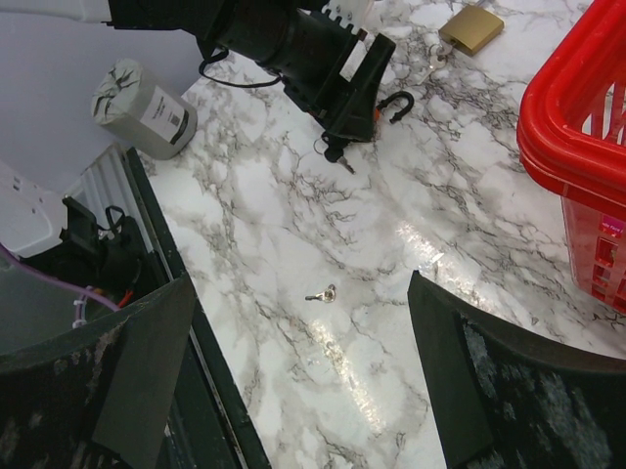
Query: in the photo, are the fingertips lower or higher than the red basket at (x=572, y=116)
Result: Lower.
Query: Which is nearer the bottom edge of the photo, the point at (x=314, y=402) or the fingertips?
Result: The point at (x=314, y=402).
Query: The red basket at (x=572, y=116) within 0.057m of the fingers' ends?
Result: No.
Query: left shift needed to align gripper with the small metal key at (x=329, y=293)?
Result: No.
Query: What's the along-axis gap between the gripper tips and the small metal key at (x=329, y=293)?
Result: Around 13.5cm.
